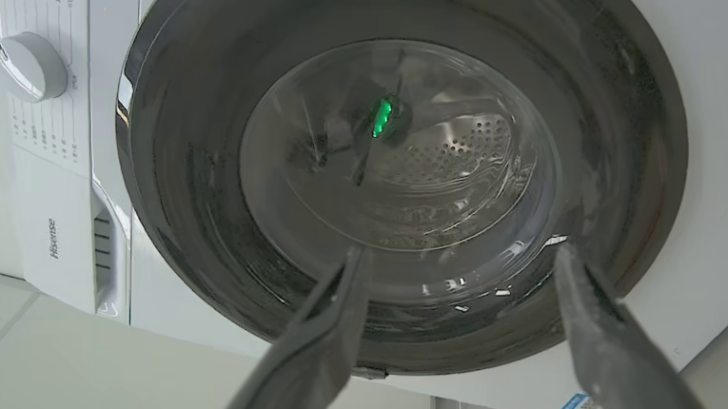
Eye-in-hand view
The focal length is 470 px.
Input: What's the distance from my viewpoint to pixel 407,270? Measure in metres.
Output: 0.546 m or so.
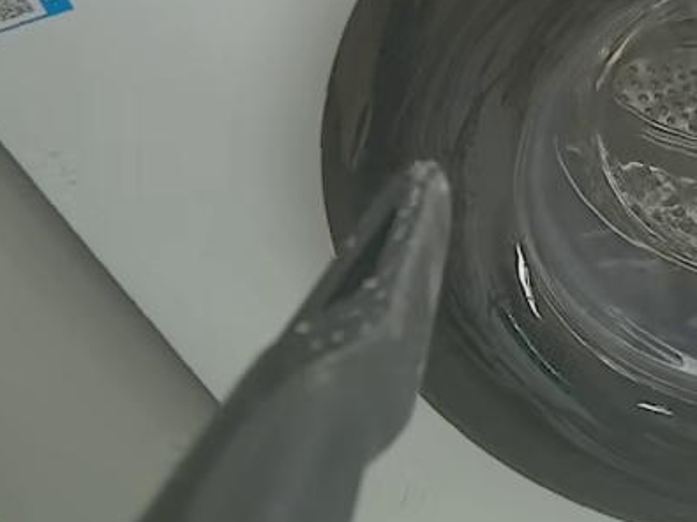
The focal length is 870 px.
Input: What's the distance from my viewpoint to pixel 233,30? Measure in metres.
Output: 0.509 m or so.
